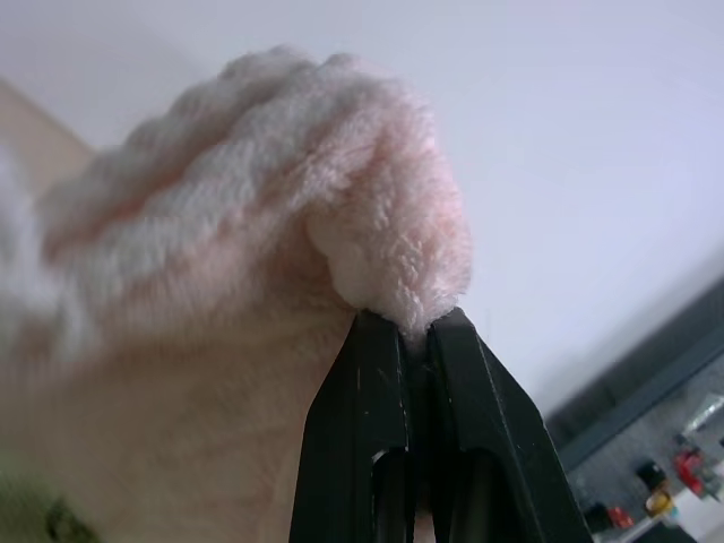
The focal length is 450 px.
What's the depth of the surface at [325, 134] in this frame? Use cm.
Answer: 8.0 centimetres
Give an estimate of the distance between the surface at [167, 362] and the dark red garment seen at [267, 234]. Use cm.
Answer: This photo doesn't show any dark red garment.
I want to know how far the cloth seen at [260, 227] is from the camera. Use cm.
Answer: 8.5 centimetres
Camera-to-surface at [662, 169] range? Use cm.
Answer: 85.5 centimetres
